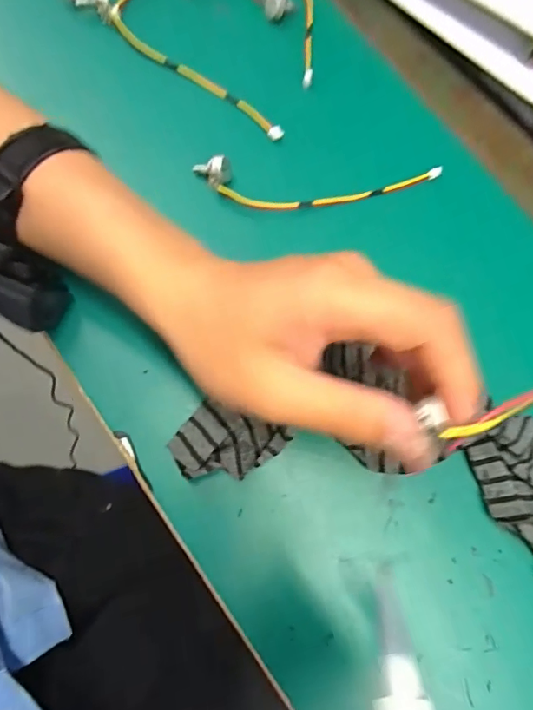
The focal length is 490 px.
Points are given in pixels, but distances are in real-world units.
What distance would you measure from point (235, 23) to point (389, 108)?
13.1 centimetres

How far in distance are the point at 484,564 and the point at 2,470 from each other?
0.445 meters

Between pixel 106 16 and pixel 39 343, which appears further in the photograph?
pixel 39 343

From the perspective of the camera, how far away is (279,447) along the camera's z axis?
276 millimetres

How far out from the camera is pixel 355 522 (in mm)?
275

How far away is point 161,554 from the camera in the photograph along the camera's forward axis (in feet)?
1.385

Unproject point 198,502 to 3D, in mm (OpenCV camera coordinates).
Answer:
(-39, 85, 278)

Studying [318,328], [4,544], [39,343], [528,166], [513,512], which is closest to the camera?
[318,328]

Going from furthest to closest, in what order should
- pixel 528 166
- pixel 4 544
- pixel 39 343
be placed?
pixel 39 343
pixel 4 544
pixel 528 166

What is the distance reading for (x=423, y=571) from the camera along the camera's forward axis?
270 mm

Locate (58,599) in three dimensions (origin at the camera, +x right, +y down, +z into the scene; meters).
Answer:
(-0.167, 0.196, 0.390)

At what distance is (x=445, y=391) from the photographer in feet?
0.561

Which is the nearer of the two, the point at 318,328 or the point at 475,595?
the point at 318,328

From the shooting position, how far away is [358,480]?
28.0 centimetres

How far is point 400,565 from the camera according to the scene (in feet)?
0.882

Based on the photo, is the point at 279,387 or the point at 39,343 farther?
the point at 39,343

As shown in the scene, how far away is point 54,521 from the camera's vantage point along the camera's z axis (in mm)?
440

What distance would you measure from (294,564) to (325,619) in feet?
0.103

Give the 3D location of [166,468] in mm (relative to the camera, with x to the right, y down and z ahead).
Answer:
(-58, 65, 281)

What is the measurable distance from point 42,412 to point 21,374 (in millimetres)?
67

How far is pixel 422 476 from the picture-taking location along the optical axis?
0.929 ft

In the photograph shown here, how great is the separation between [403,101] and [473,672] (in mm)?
364

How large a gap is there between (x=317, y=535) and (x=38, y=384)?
1.785 ft
